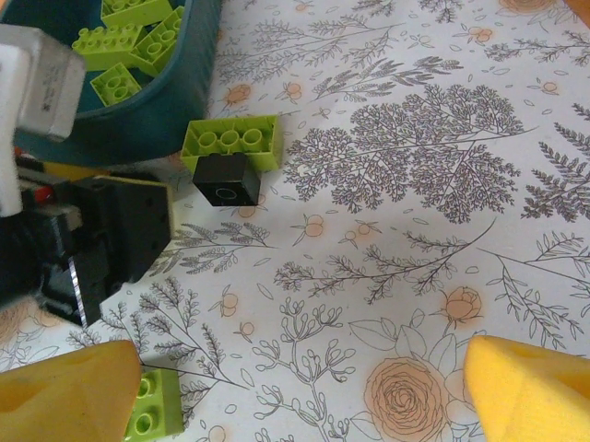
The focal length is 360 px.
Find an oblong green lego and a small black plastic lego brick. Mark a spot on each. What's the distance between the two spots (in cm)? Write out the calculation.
Oblong green lego: at (103, 48), depth: about 30.9 cm
Small black plastic lego brick: at (226, 179), depth: about 21.2 cm
Difference in the image plane: about 17.8 cm
Depth difference = 30.9 - 21.2 = 9.7 cm
Total distance = sqrt(difference in the image plane^2 + depth difference^2) = sqrt(17.8^2 + 9.7^2) = 20.3 cm
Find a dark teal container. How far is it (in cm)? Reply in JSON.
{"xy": [142, 128], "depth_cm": 22.6}
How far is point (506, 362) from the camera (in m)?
0.077
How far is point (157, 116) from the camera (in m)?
0.223
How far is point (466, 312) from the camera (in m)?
0.186
